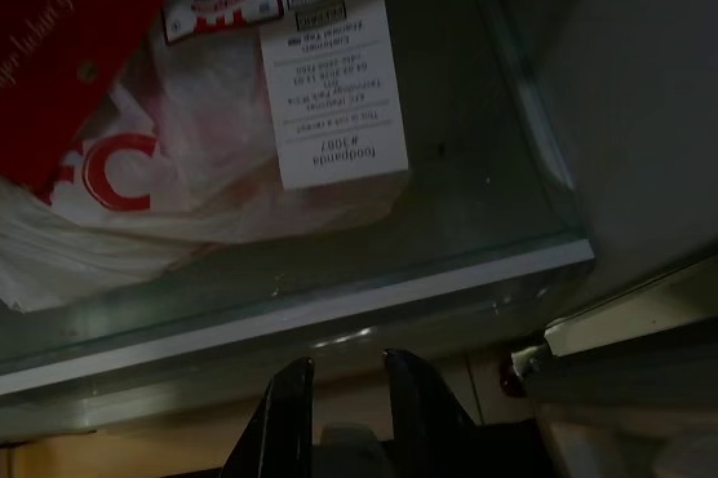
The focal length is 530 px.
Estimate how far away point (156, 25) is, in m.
0.17
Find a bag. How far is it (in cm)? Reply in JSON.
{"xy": [168, 177], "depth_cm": 16.7}
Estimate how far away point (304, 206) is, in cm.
17.9
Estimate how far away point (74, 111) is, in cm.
16.1
